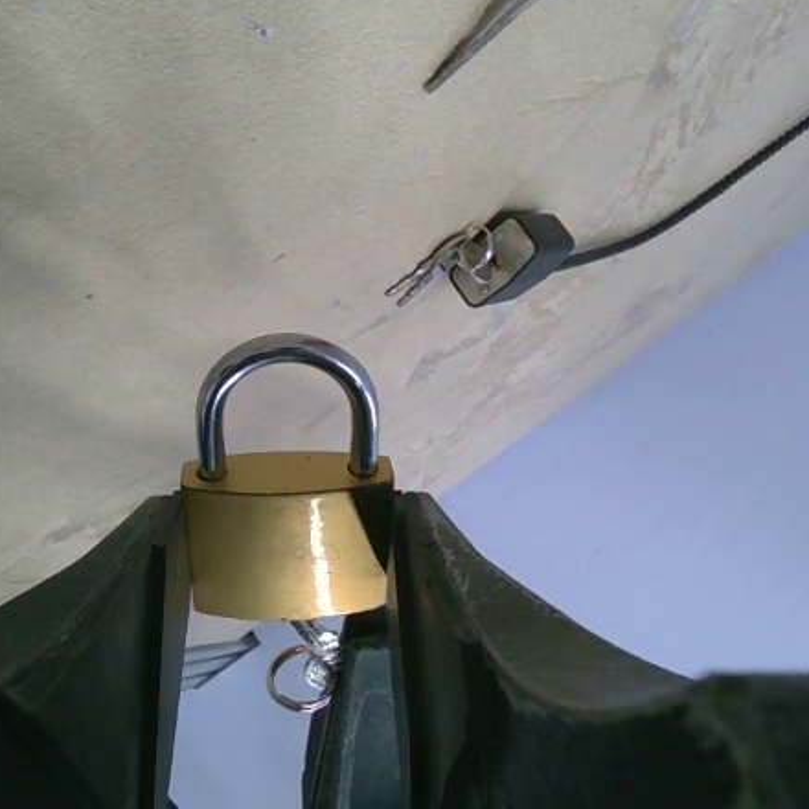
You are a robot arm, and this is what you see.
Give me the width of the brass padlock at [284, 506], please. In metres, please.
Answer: 0.037
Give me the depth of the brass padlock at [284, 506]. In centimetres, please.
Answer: 13.4
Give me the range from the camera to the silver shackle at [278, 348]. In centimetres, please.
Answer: 12.4
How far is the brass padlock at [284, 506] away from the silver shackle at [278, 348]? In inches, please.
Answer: 1.1
